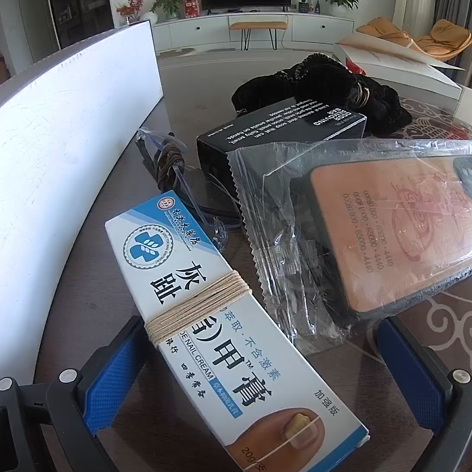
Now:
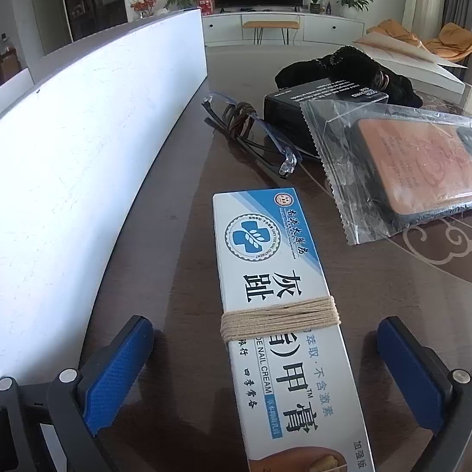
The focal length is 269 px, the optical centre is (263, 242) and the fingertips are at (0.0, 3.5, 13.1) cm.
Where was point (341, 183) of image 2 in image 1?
[277, 276]
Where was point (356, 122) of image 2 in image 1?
[308, 174]
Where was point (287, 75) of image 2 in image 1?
[243, 94]
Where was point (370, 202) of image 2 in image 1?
[317, 299]
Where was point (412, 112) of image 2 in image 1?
[393, 146]
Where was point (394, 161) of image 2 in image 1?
[360, 232]
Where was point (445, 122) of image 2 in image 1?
[438, 154]
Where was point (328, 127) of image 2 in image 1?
[266, 187]
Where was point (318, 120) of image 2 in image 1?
[252, 175]
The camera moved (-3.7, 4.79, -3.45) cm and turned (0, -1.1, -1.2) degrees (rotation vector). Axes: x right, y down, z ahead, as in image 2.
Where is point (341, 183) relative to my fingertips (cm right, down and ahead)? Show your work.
In image 1: (277, 276)
Lens distortion: small
Corrected for the turn = (277, 276) rotated by (0, 1.1, 1.2) degrees = (281, 276)
Disparity in y = 276 - 183 = 93 px
Pixels from centre = 276 - 242 = 34 px
Depth = (focal length * move down - pixels from centre * move ahead) / disparity = (269 * 4.79 - 34 * (-3.45)) / 93 = (1288.51 - (-117.3)) / 93 = 1405.81 / 93 = 15.1 cm
Right of the camera ≈ 4.6 cm
Down from the camera ≈ -3.5 cm
From the fingertips = (right, down, depth) - fingertips = (4.6, -3.5, 15.1) - (0.0, 3.5, 13.1) = (4.6, -7.0, 2.0) cm
Would the fingertips close on that exact spot? no
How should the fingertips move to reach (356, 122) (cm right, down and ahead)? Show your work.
In image 1: (308, 174)
Lens distortion: too large to triangulate
Estimated depth ≈ 15.6 cm
Right of the camera ≈ 6.1 cm
Down from the camera ≈ -7.9 cm
From the fingertips = (right, down, depth) - fingertips = (6.1, -7.9, 15.6) - (0.0, 3.5, 13.1) = (6.1, -11.4, 2.5) cm
Would the fingertips close on that exact spot? no
